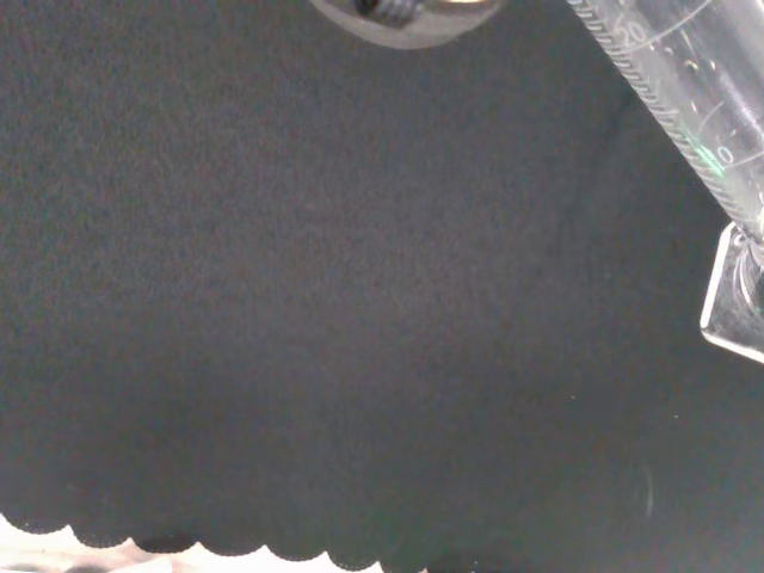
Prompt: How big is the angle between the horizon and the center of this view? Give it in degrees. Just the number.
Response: 60

